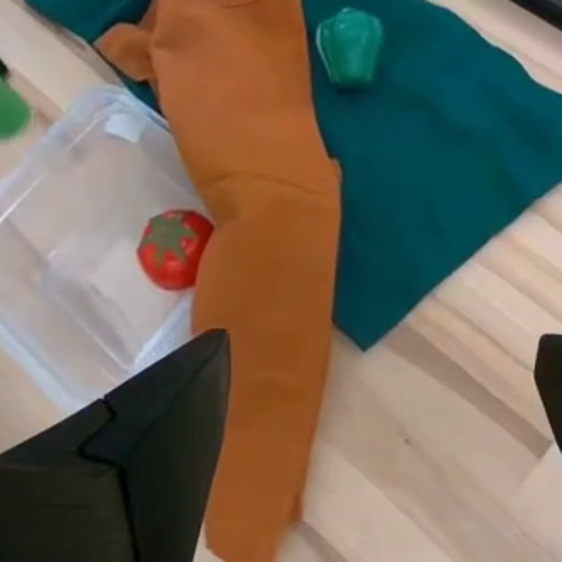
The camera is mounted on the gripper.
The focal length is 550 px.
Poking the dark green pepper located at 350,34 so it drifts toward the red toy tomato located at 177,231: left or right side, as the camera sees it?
right
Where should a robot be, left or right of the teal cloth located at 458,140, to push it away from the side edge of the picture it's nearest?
right
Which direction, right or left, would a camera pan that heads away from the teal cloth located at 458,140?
left
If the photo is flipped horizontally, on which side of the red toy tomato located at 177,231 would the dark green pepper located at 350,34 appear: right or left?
left
